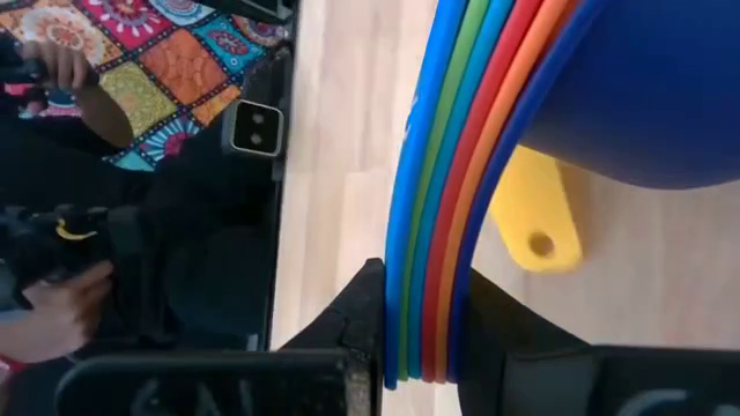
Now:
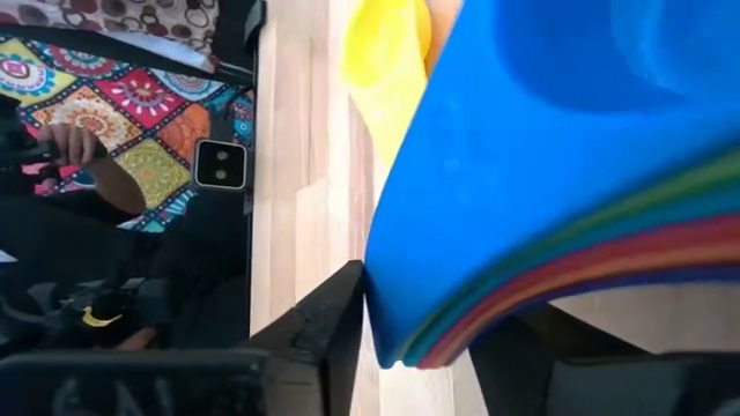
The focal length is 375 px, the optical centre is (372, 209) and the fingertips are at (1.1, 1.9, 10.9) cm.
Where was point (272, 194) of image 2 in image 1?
[311, 168]
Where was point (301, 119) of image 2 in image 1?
[356, 98]
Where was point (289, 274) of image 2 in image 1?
[330, 259]
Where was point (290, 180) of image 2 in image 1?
[338, 158]
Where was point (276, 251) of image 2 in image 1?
[314, 231]
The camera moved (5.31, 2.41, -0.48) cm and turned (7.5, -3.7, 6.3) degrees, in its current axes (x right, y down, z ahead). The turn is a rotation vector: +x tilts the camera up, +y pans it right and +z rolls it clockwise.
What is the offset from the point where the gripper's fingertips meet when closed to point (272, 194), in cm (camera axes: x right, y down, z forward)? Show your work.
In image 1: (311, 168)
Lens distortion: small
Without the rotation = (311, 168) rotated by (-7.5, 3.7, -6.3) degrees = (334, 223)
Disparity in x = 334 − 272 = 62 px
Pixels from centre = 334 − 372 = -38 px
Depth = (focal length × move right − pixels from centre × move ahead) / disparity = (375 × 5.31 − (-38) × (-0.48)) / 62 = (1991.25 − 18.24) / 62 = 1973.01 / 62 = 31.8 cm
Right of the camera = (x − centre x) × depth / focal length = (272 − 372) × 31.8 / 375 = -8.5 cm
Down from the camera = (y − centre y) × depth / focal length = (194 − 209) × 31.8 / 375 = -1.3 cm
Offset = (right, down, depth) − fingertips = (-8.5, -1.3, 31.8) − (1.1, 1.9, 10.9) = (-9.6, -3.2, 20.9) cm
Between the fingers? no
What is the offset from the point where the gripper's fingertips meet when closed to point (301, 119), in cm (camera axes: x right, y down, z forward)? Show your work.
In image 1: (356, 98)
Lens distortion: small
Without the rotation = (356, 98) rotated by (-7.5, 3.7, -6.3) degrees = (371, 151)
Disparity in x = 371 − 301 = 70 px
Pixels from centre = 371 − 372 = -1 px
Depth = (focal length × move right − pixels from centre × move ahead) / disparity = (375 × 5.31 − (-1) × (-0.48)) / 70 = (1991.25 − 0.48) / 70 = 1990.77 / 70 = 28.4 cm
Right of the camera = (x − centre x) × depth / focal length = (301 − 372) × 28.4 / 375 = -5.4 cm
Down from the camera = (y − centre y) × depth / focal length = (119 − 209) × 28.4 / 375 = -6.8 cm
Offset = (right, down, depth) − fingertips = (-5.4, -6.8, 28.4) − (1.1, 1.9, 10.9) = (-6.5, -8.7, 17.5) cm
Between the fingers? no
